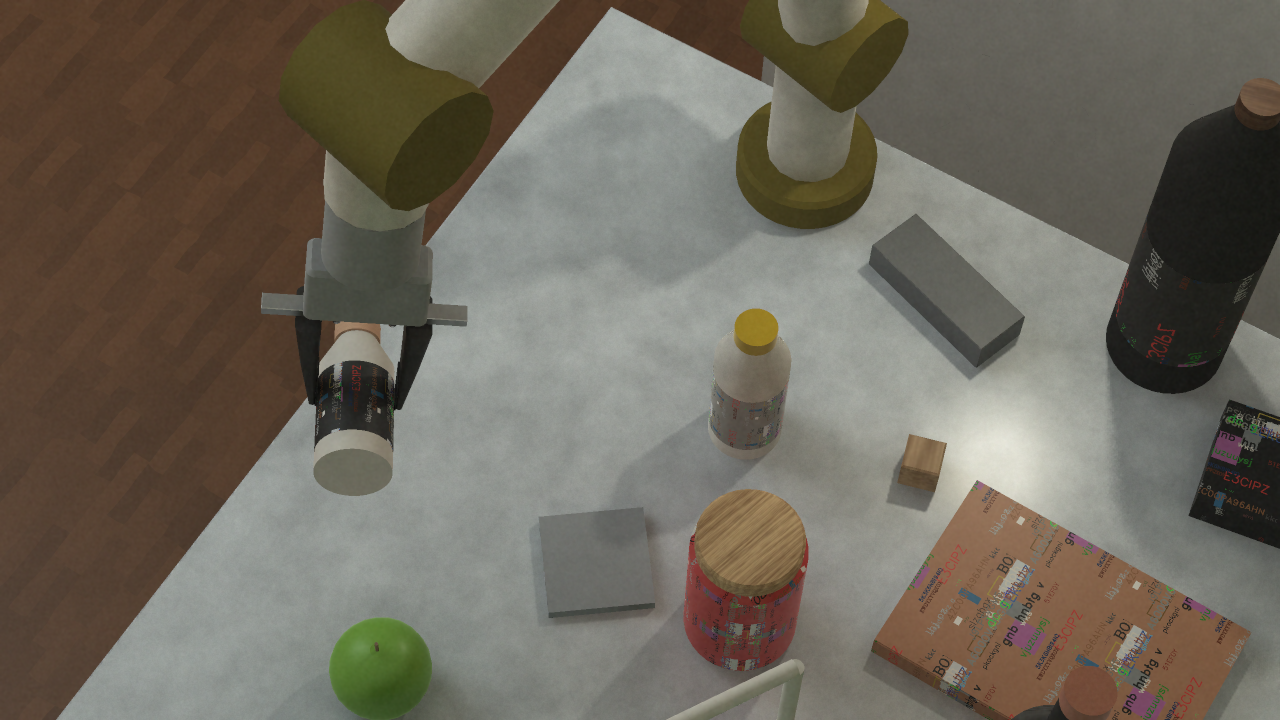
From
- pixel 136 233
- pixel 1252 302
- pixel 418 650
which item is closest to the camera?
pixel 418 650

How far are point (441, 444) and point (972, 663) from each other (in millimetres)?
412

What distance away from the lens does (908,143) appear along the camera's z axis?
2.496 m

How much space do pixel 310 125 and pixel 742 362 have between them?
1.413 ft

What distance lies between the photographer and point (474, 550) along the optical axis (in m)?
1.750

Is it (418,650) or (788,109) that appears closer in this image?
(418,650)

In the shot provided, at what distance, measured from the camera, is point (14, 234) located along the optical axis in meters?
2.620

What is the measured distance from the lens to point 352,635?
5.424ft

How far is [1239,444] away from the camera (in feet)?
5.819

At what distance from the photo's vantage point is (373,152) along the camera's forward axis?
134.2 cm

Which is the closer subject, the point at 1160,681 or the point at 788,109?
the point at 1160,681

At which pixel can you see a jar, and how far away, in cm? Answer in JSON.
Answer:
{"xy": [745, 579], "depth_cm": 159.4}

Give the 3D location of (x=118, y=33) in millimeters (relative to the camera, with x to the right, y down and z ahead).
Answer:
(-583, -365, 2756)

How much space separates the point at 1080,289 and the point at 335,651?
63.0cm

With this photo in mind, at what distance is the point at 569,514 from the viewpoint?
1.756 meters

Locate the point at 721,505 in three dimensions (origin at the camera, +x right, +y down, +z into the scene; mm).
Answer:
(54, 96, 1621)

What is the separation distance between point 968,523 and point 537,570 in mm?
307

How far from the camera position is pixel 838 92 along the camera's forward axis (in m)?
1.733

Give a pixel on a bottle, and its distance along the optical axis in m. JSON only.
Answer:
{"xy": [1201, 246], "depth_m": 1.658}
